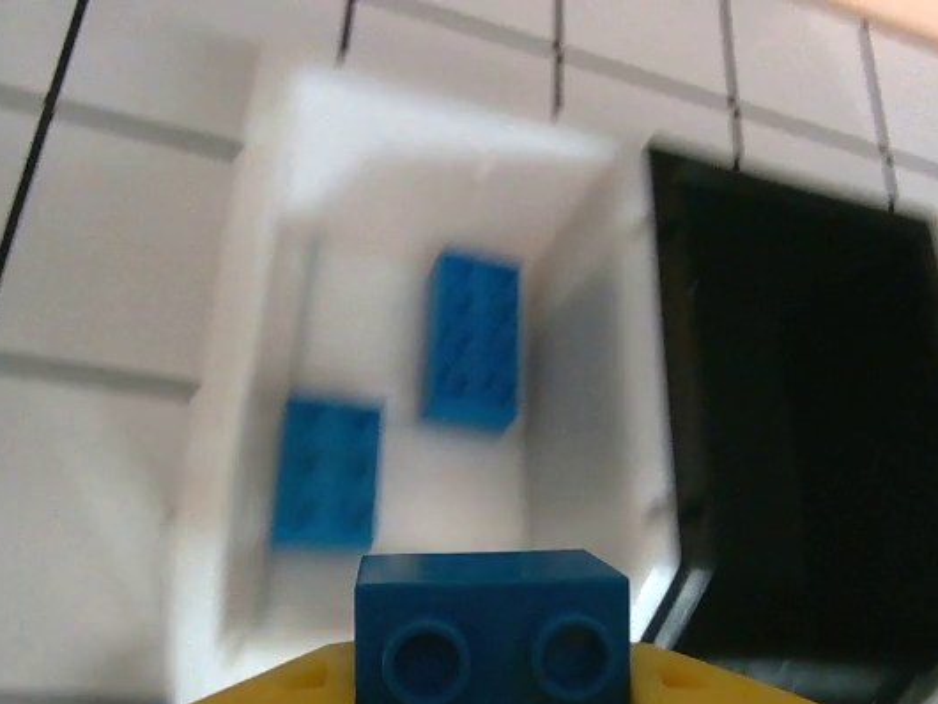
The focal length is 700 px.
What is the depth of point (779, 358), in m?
0.312
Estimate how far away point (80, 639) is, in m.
0.204
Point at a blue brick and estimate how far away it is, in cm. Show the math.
Location: (331, 437)
Opposite edges: (322, 546), (331, 400)
Size in pixels = √((331 − 322)² + (546 − 400)²) = 146 px
Physical size ≈ 4.8 cm
Depth = focal length × physical size ÷ size in pixels = 700 × 4.8 ÷ 146 = 23.0 cm
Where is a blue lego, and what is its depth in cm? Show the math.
Location: (473, 308)
Opposite edges: (468, 427), (480, 257)
Size in pixels = √((480 − 468)² + (427 − 257)²) = 170 px
Physical size ≈ 6.4 cm
Depth = focal length × physical size ÷ size in pixels = 700 × 6.4 ÷ 170 = 26.4 cm
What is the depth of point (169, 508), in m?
0.222
